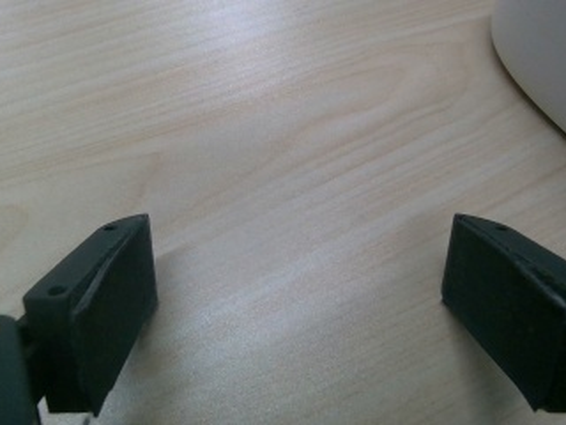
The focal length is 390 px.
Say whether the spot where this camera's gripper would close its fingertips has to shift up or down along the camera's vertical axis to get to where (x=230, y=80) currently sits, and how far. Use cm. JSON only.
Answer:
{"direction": "up", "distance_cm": 6.0}

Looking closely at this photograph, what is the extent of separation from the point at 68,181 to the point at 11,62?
69 millimetres

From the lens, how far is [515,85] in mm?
158

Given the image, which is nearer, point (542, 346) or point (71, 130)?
point (542, 346)

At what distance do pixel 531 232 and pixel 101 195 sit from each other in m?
0.140

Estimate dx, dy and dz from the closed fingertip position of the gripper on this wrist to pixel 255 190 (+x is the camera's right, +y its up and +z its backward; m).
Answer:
(-0.013, 0.015, -0.015)

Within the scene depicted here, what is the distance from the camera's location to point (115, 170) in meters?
0.129

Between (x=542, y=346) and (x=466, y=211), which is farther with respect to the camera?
(x=466, y=211)

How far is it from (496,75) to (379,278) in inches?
4.11

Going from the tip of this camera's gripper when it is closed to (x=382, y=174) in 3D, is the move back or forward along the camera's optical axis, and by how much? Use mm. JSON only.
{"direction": "forward", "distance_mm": 20}

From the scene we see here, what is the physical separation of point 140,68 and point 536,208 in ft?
0.505

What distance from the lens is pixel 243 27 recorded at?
0.165 m

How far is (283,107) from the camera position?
146 mm

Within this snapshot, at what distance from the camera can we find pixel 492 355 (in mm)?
81

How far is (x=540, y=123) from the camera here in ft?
0.488

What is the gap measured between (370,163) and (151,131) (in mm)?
80

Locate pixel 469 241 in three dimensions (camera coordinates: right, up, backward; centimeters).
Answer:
(4.1, -0.6, -8.7)

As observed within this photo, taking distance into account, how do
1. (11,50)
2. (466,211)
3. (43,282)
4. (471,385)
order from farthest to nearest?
(11,50)
(466,211)
(471,385)
(43,282)

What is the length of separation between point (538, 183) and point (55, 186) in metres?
0.164

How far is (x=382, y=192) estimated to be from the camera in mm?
131

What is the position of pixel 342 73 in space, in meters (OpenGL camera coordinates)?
(0.024, 0.056, -0.156)

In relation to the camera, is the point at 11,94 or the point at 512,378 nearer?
the point at 512,378

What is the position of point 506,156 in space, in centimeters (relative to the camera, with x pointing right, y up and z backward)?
(7.9, 2.0, -14.0)

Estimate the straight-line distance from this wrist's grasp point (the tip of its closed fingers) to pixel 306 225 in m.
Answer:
0.011

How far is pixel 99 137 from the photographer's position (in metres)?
0.136

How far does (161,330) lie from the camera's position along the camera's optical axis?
0.105 meters

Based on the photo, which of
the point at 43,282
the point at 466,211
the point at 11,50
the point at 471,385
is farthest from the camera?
the point at 11,50
